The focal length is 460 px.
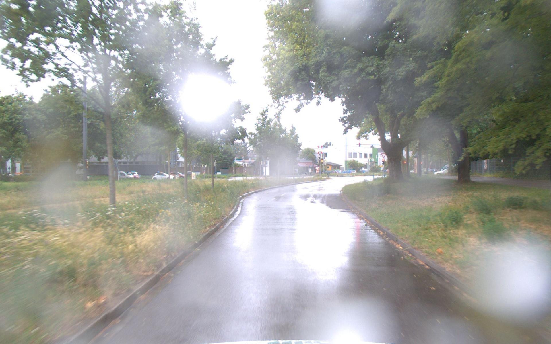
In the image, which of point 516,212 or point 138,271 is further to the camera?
point 516,212

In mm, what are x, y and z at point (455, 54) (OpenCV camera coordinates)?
(4258, -2657, 11230)

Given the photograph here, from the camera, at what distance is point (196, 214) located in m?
10.9

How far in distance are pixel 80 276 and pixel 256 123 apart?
38582mm

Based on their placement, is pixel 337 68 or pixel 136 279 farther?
pixel 337 68

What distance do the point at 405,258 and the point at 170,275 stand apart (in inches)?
165

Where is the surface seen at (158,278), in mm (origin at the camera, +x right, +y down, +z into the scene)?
(-1679, 1439, 6419)

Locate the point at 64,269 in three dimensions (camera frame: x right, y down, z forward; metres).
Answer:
(-2.25, 1.00, 4.82)

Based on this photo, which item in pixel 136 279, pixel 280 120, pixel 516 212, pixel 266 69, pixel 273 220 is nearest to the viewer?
pixel 136 279

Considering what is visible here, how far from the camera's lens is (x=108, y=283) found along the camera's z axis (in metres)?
5.18

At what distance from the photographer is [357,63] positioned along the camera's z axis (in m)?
19.8

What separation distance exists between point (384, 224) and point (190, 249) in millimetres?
6033

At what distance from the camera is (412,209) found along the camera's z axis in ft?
47.6

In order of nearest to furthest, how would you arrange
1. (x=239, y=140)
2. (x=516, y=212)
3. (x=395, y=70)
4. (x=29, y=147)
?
(x=516, y=212) → (x=395, y=70) → (x=239, y=140) → (x=29, y=147)

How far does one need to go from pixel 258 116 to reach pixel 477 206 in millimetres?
32065

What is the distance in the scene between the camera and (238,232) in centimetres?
1129

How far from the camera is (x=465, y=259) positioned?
7055mm

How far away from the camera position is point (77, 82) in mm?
9422

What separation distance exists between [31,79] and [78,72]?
2.87 ft

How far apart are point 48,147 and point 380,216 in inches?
2394

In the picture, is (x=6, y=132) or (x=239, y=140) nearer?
(x=239, y=140)

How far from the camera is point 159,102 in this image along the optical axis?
16679mm

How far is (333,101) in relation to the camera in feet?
74.8
